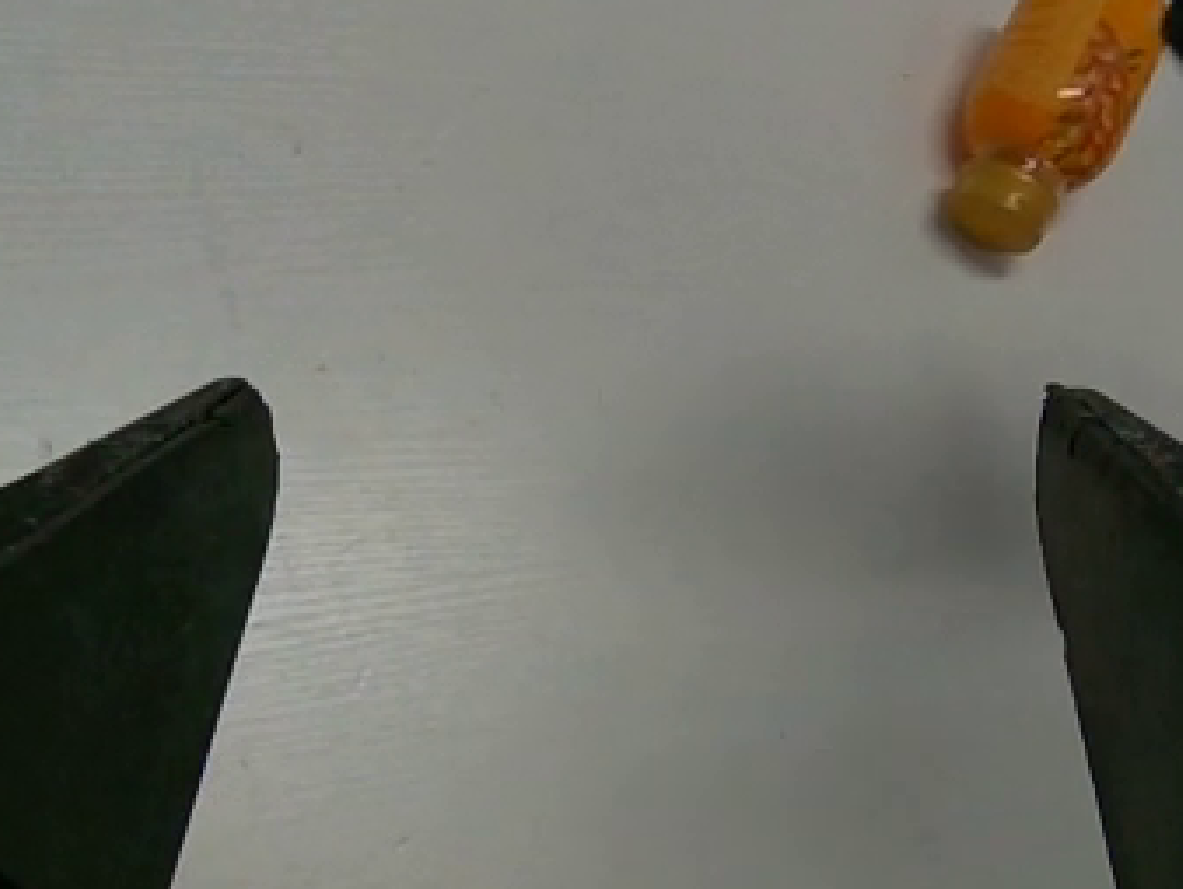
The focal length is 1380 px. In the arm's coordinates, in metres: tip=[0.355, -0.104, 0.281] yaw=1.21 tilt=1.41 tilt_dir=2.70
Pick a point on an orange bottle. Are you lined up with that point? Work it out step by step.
Orange bottle: pixel (1062, 75)
Where the gripper would land if lowered straight down: (222, 765)
Error right in the picture ≈ 0.256 m
Error up in the picture ≈ 0.264 m
Picture right, in the arm's axes = (cos(yaw), sin(yaw)) = (cos(1.21), sin(1.21)) = (0.353, 0.936)
Picture up, in the arm's axes = (-sin(yaw), cos(yaw)) = (-0.936, 0.353)
Move = error right × picture right + error up × picture up = 0.256 × (0.353, 0.936) + 0.264 × (-0.936, 0.353) = (-0.157, 0.333) m
Goal = tip + move = (0.355, -0.104) + (-0.157, 0.333) = (0.198, 0.229) m
Length of the move = √((-0.157)² + 0.333²) = 0.368 m
Lined up (within 0.02 m)? 0.368 ≥ 0.02, so no
